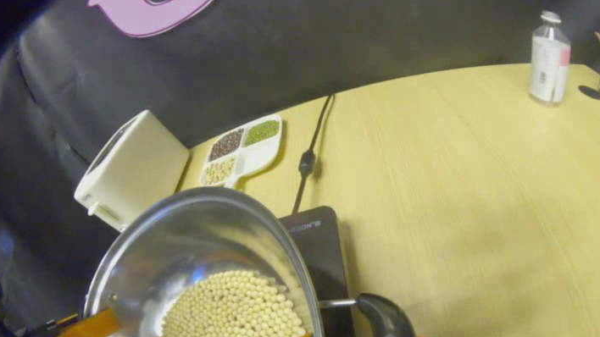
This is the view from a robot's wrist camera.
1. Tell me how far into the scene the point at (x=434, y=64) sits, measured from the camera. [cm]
I'd say 45 cm.
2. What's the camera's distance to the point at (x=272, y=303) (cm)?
The depth is 19 cm.
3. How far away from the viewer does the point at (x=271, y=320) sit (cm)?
Around 18 cm.
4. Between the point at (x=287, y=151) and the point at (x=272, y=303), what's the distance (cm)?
roughly 28 cm
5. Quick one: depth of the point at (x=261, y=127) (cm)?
Estimated at 49 cm.
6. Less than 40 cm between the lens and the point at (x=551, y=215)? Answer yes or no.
yes
